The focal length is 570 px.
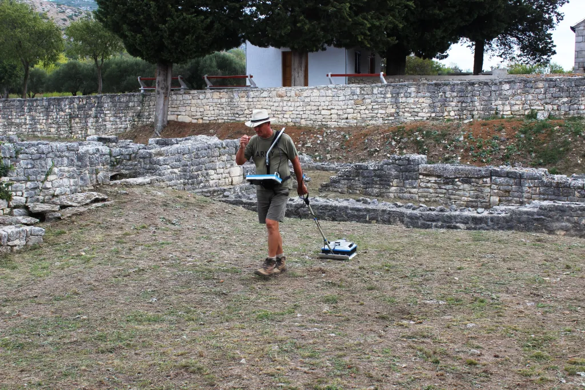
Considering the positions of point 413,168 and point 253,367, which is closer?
point 253,367

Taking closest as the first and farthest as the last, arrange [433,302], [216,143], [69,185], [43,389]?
[43,389], [433,302], [69,185], [216,143]

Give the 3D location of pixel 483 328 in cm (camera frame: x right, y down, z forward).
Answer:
(153, 107, 456)

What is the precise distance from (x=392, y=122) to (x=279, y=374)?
19.4 meters

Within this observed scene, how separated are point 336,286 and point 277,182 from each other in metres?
1.25

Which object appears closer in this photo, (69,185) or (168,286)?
(168,286)

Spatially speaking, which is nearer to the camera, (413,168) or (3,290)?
(3,290)

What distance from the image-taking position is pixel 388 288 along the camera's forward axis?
5.64 m

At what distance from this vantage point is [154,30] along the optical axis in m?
24.2

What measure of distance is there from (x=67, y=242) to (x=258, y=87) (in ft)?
67.5

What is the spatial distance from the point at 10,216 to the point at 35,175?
78cm

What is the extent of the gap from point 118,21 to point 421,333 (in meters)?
23.2

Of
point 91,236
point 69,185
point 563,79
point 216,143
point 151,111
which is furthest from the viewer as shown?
point 151,111

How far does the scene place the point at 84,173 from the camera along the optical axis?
32.8ft

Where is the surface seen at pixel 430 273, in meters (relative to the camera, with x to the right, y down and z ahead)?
(1.50, 0.85, 6.17)

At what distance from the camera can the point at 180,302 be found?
17.3 ft

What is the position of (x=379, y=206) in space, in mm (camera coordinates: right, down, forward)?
(1626, 215, 10680)

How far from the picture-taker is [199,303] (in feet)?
17.3

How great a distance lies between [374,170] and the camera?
1416cm

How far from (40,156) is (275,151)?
188 inches

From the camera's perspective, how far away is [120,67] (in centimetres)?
3906

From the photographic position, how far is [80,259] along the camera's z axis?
269 inches

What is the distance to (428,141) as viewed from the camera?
1991cm
